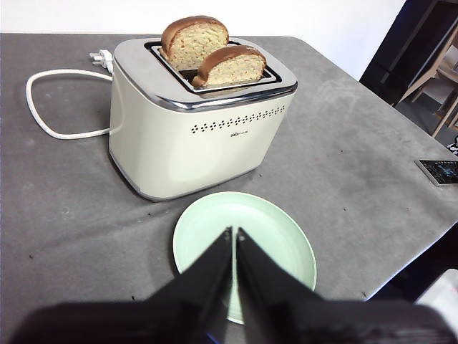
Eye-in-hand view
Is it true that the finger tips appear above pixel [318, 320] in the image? yes
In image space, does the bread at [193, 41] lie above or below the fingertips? above
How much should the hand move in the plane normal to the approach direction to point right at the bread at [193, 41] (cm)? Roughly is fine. left by 5 centimeters, up by 8 centimeters
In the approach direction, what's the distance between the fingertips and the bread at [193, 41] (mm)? 344 millimeters
